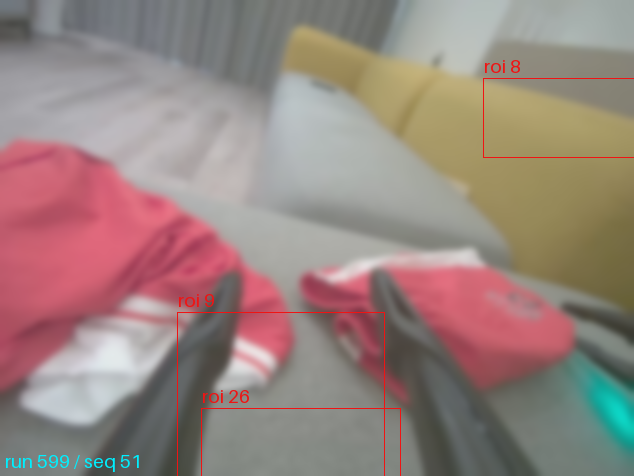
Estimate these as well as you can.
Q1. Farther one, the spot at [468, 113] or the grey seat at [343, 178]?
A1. The spot at [468, 113].

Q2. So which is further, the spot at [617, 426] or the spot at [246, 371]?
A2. The spot at [617, 426].

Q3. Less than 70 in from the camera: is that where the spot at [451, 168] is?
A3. Yes.

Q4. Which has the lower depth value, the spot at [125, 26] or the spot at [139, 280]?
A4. The spot at [139, 280].

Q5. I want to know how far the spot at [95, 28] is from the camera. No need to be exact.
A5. 117 in.

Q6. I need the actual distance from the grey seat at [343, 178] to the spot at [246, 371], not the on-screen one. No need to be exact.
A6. 21 in.

